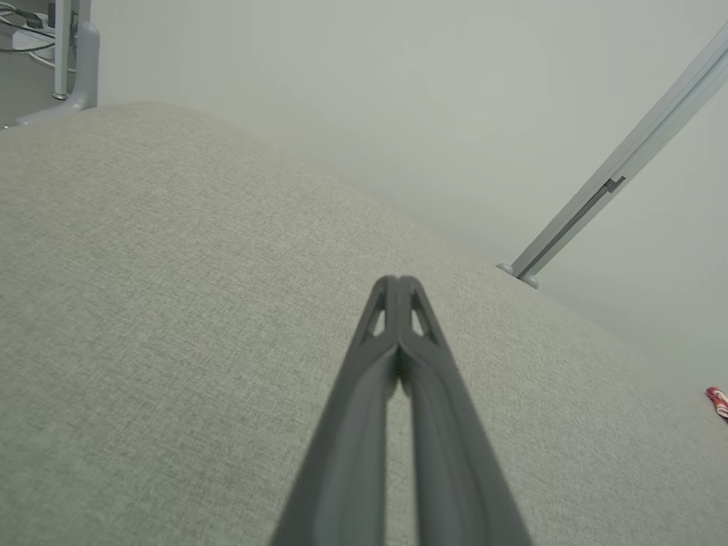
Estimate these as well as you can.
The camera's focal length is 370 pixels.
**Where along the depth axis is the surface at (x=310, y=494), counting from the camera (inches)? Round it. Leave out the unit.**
2

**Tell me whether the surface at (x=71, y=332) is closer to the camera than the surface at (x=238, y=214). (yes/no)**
yes

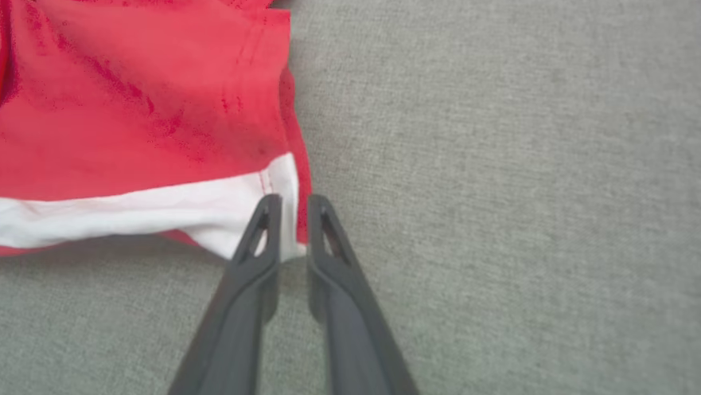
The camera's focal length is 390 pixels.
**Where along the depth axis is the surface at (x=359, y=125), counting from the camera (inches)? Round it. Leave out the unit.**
7

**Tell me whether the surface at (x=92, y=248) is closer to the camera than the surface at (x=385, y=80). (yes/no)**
yes

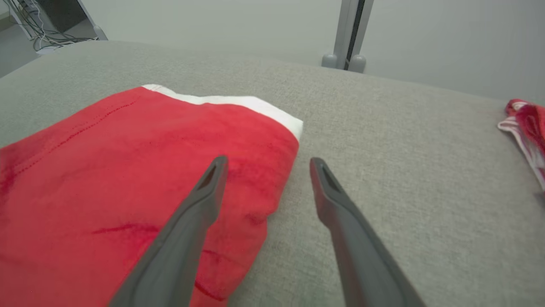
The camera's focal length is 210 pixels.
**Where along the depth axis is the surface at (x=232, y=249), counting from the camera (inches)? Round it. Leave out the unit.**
4

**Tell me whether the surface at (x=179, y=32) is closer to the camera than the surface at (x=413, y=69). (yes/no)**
no

